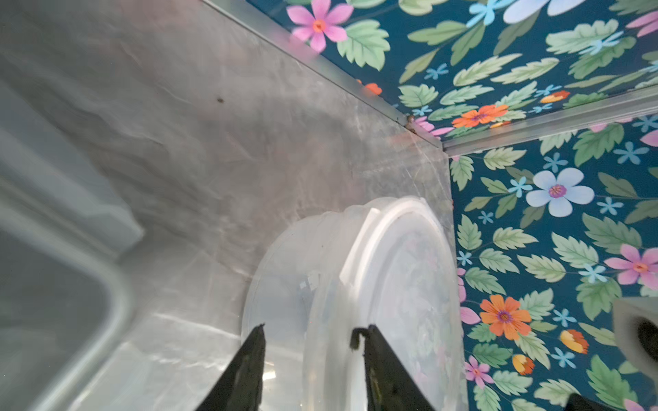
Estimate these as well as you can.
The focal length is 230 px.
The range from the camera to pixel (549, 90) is 359 millimetres.
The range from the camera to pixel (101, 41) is 108 millimetres.
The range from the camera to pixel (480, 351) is 528 millimetres.
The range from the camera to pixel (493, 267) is 511 millimetres.
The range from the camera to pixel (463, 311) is 551 millimetres.
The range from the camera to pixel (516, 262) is 485 millimetres.
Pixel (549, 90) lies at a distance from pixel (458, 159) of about 205 millimetres.
